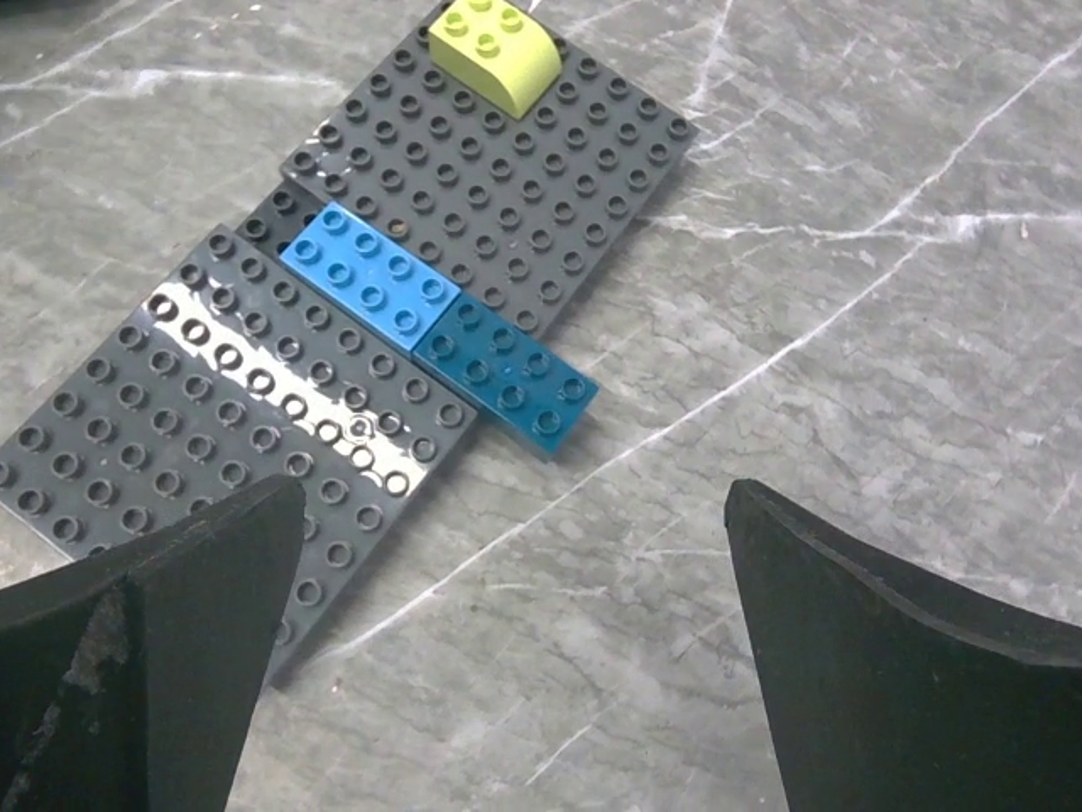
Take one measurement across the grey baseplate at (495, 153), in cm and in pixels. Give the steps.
Actual span ≈ 12.6 cm
Opposite edges: (373, 72), (618, 236)
Span in the image = √((618 - 373)² + (236 - 72)²) = 295 px
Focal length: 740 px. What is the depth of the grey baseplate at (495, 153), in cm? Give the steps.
Distance = focal length · actual span / span in the image = 740 · 12.6 / 295 = 31.6 cm
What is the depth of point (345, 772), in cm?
26.1
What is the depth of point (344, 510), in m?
0.263
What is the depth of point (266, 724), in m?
0.262
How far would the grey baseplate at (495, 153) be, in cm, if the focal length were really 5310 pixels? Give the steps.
Distance = focal length · actual span / span in the image = 5310 · 12.6 / 295 = 226.8 cm
